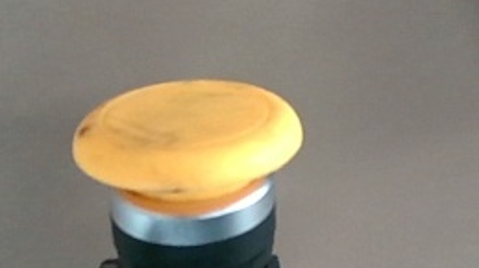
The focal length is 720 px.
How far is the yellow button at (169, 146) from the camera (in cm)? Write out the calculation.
True size ≈ 3.8 cm
Edge pixels: (76, 160), (301, 128)
Size in pixels = sqrt((301 - 76)^2 + (160 - 128)^2) = 227 px
Distance = focal length * true size / size in pixels = 720 * 3.8 / 227 = 12.1 cm
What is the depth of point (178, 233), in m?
0.12
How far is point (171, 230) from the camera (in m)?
0.12
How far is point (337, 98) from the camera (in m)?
0.24
